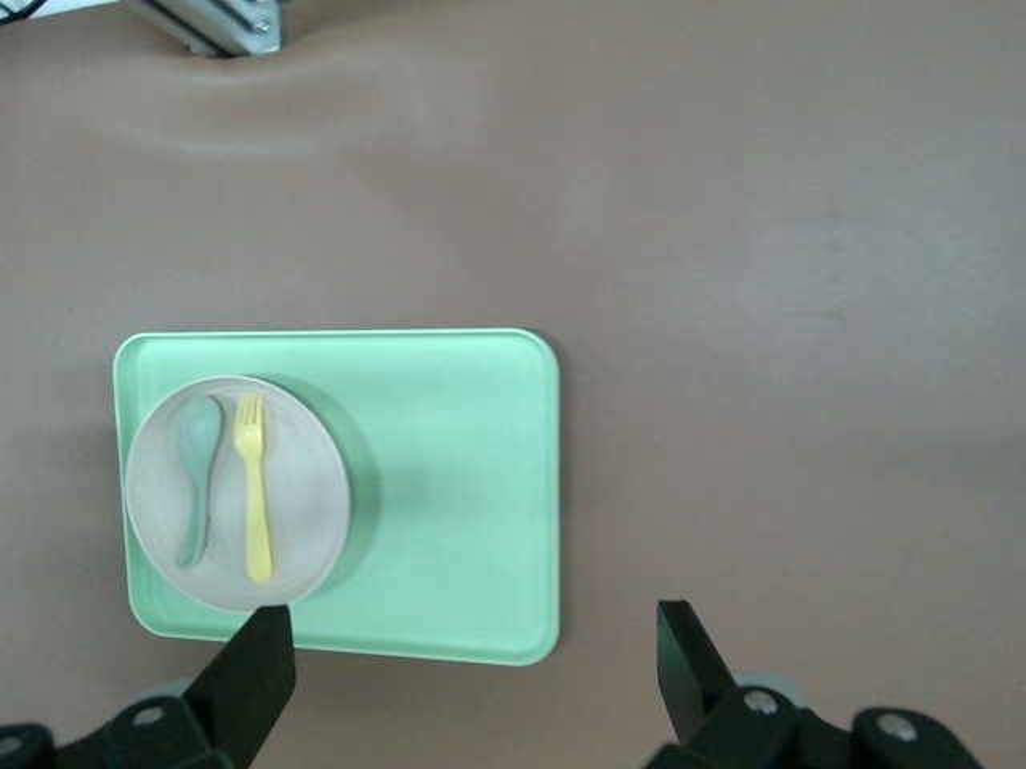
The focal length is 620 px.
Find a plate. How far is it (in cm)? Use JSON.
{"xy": [305, 468], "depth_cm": 50.9}
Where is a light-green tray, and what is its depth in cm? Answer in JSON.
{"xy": [440, 417], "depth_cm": 49.0}
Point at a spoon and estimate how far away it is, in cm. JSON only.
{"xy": [201, 420], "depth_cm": 49.5}
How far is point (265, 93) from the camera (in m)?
0.493
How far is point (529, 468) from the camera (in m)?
0.482
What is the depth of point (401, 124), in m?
0.477
